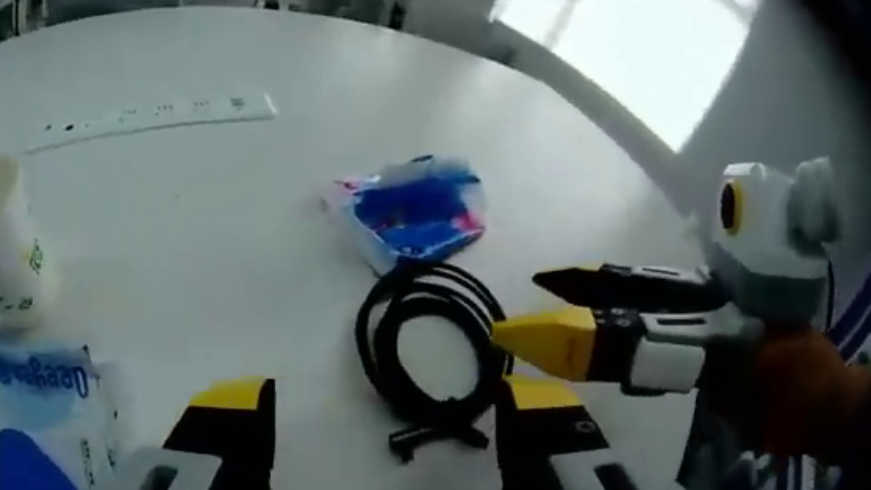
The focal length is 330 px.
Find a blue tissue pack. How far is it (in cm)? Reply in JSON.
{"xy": [415, 212], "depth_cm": 26.9}
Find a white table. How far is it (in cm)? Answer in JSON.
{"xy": [196, 221], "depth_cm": 20.9}
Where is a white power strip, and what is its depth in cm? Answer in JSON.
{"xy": [164, 116], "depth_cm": 27.2}
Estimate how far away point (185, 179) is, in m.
0.230
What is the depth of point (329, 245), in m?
0.241
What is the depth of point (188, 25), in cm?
47.2
